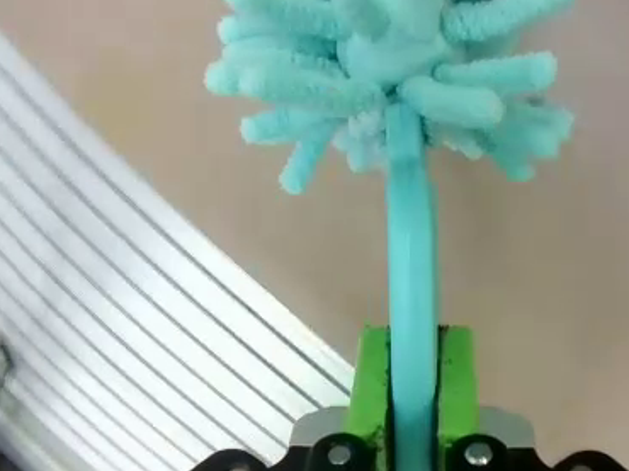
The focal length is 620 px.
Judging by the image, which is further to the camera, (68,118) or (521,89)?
(68,118)

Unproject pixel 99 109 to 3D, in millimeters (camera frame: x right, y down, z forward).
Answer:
(-119, -67, 318)

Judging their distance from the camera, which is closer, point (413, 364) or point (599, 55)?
point (413, 364)

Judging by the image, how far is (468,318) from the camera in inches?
12.24

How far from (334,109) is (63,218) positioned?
18.53 inches

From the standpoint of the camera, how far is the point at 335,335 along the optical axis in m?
0.330

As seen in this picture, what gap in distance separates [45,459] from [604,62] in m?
0.681

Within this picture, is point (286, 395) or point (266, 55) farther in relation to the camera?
point (286, 395)

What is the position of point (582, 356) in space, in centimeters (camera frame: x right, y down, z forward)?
(14.2, 6.6, 30.3)

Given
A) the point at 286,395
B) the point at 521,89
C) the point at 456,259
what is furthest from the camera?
the point at 286,395

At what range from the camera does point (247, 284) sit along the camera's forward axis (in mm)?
502

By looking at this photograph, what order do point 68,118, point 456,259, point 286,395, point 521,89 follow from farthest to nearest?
point 286,395 → point 68,118 → point 456,259 → point 521,89

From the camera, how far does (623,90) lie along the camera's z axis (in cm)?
25.4

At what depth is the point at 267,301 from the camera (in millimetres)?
503

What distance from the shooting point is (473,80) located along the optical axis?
0.333ft

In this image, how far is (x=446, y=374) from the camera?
122 mm

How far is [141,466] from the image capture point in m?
0.600

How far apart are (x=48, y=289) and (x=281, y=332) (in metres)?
0.234

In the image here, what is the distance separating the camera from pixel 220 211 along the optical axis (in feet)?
1.056

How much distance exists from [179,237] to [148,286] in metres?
0.059

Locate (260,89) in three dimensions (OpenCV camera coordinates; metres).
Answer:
(-0.010, -0.027, 0.111)

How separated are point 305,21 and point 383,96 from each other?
2.0cm
